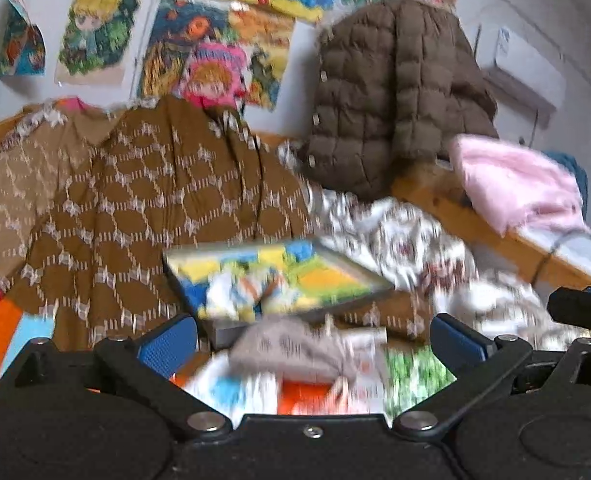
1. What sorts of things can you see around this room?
There are patterned fabrics, a puffy jacket, a shallow tray, colourful pictures on the wall, a pink cloth and a black gripper.
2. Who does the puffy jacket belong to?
I can't tell who owns the jacket from a photo.
3. camera to the brown puffer jacket near (396, 99) distance pls
Use cm.
94.6
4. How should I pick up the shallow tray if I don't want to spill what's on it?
Hold both sides and keep it level.
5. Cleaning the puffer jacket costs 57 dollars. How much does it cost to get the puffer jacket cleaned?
Cleaning the puffer jacket costs 57 dollars.
